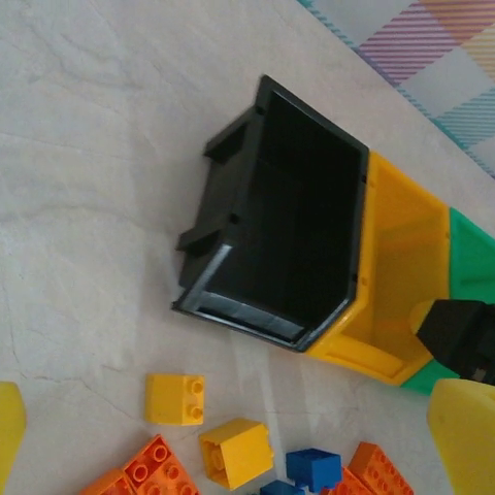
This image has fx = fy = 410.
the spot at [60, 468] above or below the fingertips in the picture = below
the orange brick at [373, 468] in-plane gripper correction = 13 cm right and 25 cm down
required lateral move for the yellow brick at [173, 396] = left
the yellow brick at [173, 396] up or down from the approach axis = down
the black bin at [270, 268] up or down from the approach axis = down
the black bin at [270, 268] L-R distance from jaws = 4 cm right
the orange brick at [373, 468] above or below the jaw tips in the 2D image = below
